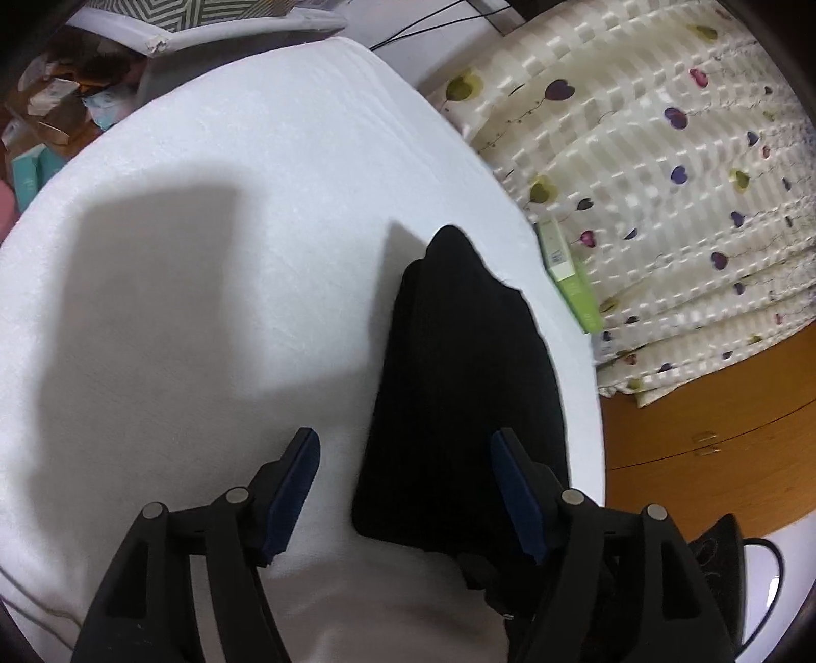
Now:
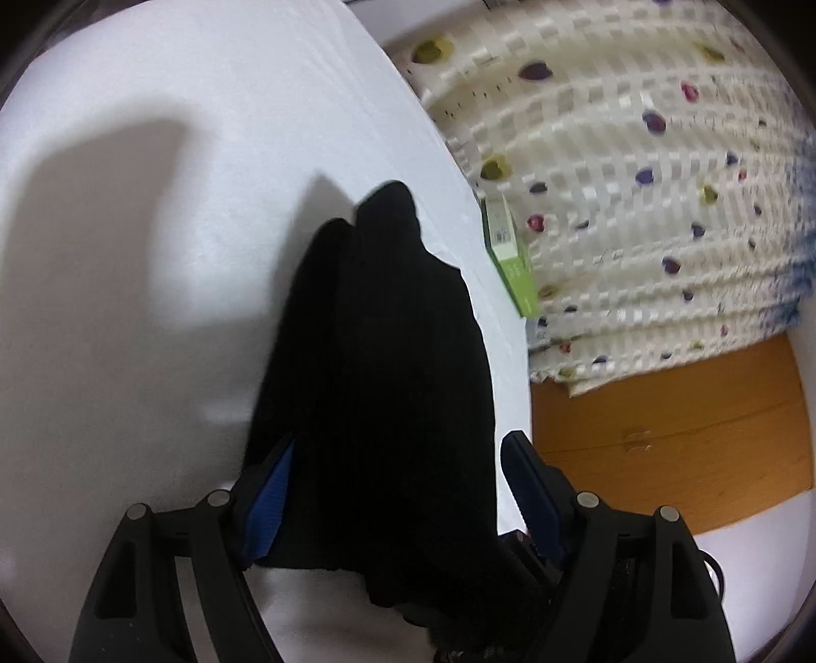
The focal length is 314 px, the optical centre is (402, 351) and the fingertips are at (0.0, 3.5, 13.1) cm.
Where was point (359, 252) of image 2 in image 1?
[427, 283]
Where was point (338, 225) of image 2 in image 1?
[416, 265]
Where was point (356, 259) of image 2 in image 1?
[426, 290]
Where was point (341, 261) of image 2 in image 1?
[416, 294]
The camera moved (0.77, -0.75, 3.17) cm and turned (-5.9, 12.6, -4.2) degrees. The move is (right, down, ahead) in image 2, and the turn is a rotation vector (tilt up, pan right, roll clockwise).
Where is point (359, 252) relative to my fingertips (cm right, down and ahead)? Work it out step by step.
Match in image 1: (427, 283)
Lens distortion: too large to triangulate
Depth ≈ 13.6 cm
Right of the camera ≈ -1.9 cm
Down from the camera ≈ -4.5 cm
From the fingertips = (right, down, depth) - fingertips = (-1.9, -4.5, 13.6) - (0.0, 3.5, 13.1) = (-1.9, -8.0, 0.5) cm
Is that point where the fingertips would close? no
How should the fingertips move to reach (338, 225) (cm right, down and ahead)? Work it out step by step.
Match in image 1: (416, 265)
Lens distortion: too large to triangulate
Depth ≈ 15.0 cm
Right of the camera ≈ -3.3 cm
Down from the camera ≈ -6.5 cm
From the fingertips = (right, down, depth) - fingertips = (-3.3, -6.5, 15.0) - (0.0, 3.5, 13.1) = (-3.3, -10.0, 1.9) cm
Is that point where the fingertips would close? no
